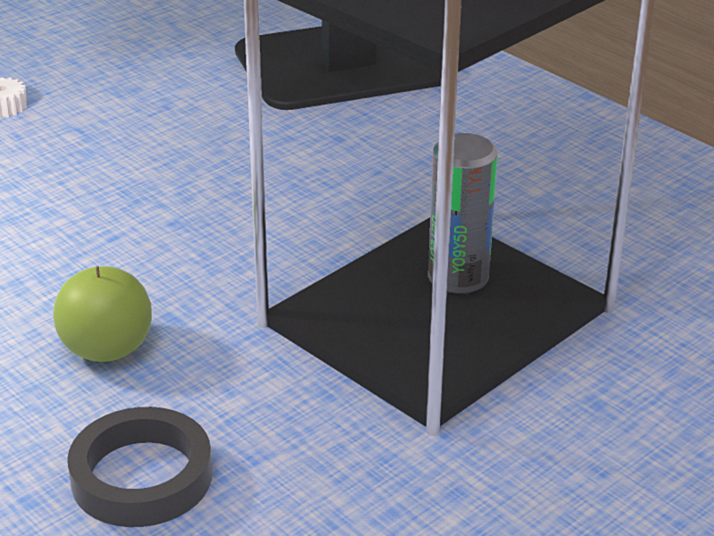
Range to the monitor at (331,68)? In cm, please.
approximately 159.2 cm
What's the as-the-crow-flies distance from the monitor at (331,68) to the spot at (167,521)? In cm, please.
approximately 69.3 cm
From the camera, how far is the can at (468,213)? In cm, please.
approximately 119.4 cm
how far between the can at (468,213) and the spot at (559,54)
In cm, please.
approximately 223.7 cm
